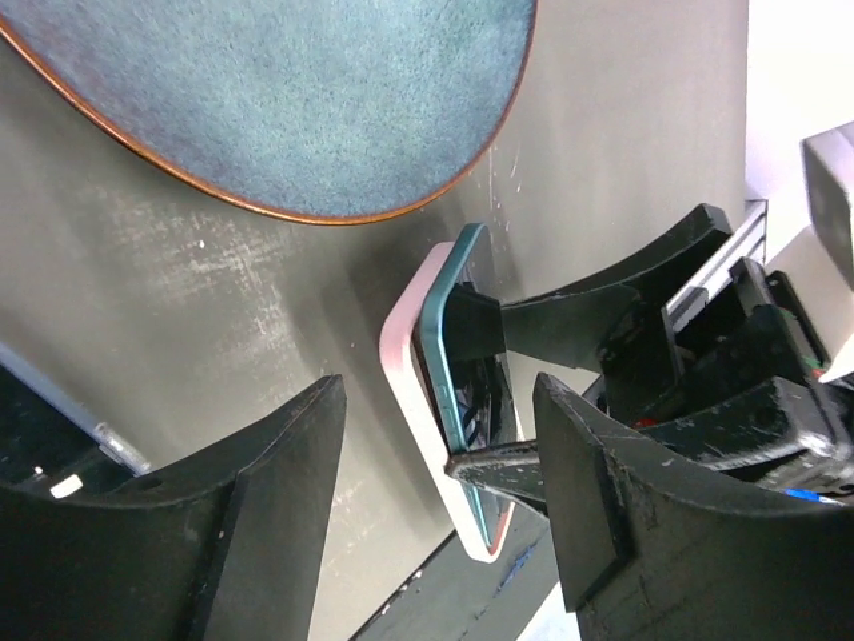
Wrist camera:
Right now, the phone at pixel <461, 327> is 5 cm from the gripper tips.
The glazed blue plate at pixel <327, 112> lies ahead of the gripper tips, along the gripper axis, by 9 cm.
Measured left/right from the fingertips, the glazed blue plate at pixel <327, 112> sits 4 cm to the left.
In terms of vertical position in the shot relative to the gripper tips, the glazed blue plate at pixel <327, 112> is further up.
